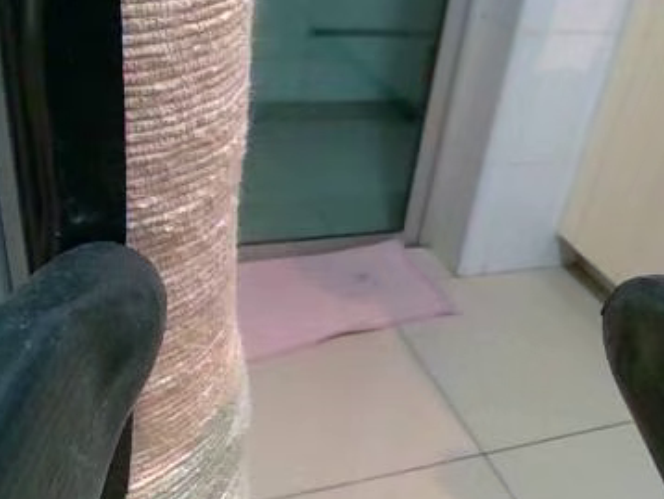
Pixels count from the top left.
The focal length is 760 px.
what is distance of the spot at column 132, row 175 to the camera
4.3 inches.

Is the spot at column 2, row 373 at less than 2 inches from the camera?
No.

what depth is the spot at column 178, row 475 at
5.5 inches.

